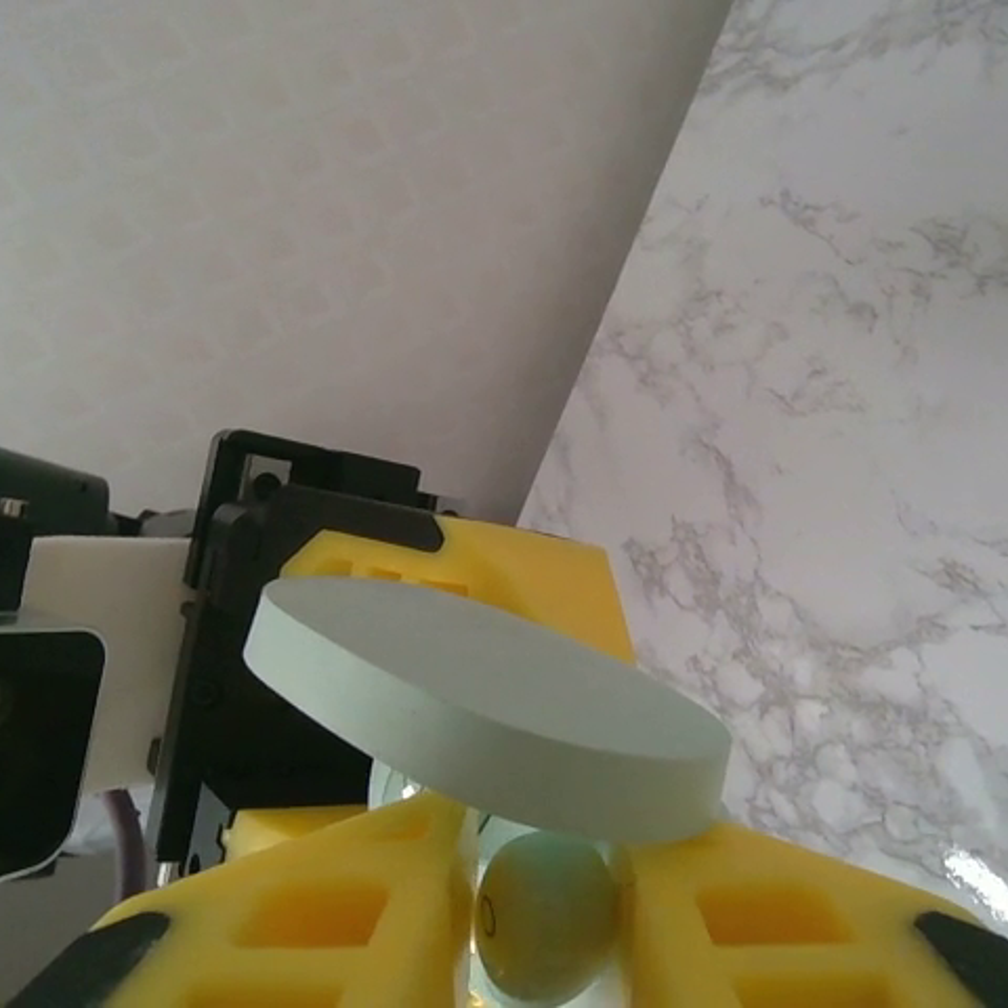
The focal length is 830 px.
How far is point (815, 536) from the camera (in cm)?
46.8
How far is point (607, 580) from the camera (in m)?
0.137
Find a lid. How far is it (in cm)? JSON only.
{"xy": [479, 691], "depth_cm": 7.5}
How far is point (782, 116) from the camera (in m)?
0.574
